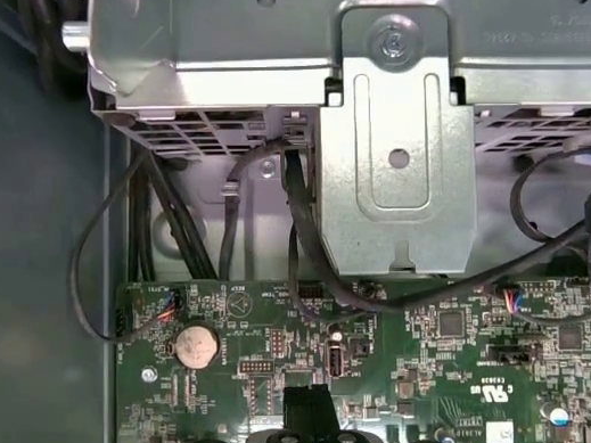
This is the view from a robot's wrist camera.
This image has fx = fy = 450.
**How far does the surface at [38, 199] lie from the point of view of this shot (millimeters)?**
156 mm

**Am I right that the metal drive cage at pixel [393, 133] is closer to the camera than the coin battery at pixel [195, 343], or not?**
yes

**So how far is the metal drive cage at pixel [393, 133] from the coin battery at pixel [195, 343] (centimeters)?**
13.5 cm

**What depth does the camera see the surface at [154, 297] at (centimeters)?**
21.9 cm

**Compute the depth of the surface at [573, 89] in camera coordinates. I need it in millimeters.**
146 mm

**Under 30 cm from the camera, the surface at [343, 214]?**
yes

